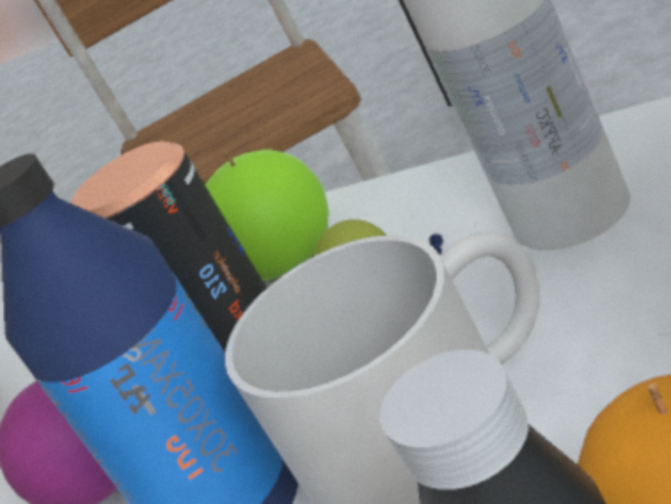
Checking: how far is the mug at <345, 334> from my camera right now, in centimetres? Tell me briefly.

The camera sees the mug at <345, 334> at a depth of 44.8 cm.

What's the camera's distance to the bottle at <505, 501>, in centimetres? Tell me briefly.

The distance between the lens and the bottle at <505, 501> is 23.0 cm.

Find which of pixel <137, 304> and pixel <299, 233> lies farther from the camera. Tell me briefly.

Of pixel <137, 304> and pixel <299, 233>, the one sitting further away is pixel <299, 233>.

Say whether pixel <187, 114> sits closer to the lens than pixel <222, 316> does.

nope

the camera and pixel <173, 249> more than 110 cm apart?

nope

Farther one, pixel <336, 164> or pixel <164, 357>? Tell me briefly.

Between pixel <336, 164> and pixel <164, 357>, the one lying at greater depth is pixel <336, 164>.

